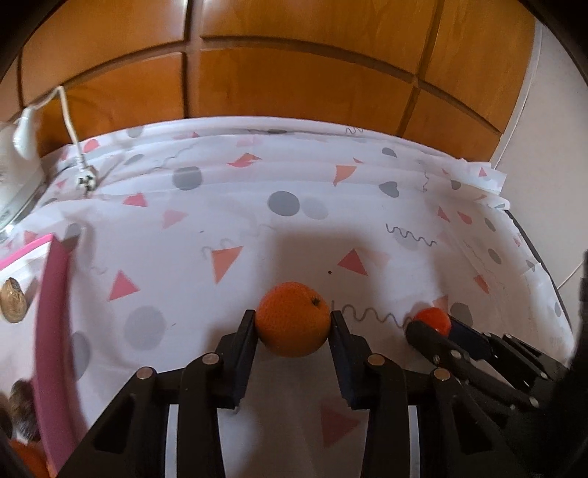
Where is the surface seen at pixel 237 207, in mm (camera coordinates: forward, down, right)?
(197, -44, -48)

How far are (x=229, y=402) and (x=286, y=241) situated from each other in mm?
137

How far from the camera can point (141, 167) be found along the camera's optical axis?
0.719ft

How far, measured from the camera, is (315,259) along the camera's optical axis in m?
0.18

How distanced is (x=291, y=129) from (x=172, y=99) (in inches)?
7.67

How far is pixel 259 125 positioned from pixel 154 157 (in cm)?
15.7

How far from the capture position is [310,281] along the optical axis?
0.16m

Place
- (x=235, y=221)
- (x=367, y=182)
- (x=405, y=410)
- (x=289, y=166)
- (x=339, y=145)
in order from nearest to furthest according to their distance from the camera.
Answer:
(x=405, y=410) → (x=235, y=221) → (x=289, y=166) → (x=367, y=182) → (x=339, y=145)

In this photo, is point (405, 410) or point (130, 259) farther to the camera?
point (130, 259)

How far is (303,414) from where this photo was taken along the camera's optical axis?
102mm

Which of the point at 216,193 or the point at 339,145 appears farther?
the point at 339,145

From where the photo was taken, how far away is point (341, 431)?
9.7 centimetres

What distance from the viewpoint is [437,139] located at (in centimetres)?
36.6

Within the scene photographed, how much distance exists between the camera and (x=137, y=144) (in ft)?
0.80

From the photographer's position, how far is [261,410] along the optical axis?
0.10 meters

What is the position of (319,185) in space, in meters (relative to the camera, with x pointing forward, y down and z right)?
(0.232, -0.076, 0.030)

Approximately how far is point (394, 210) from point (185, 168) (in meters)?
0.23

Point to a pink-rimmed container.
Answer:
[51,331]
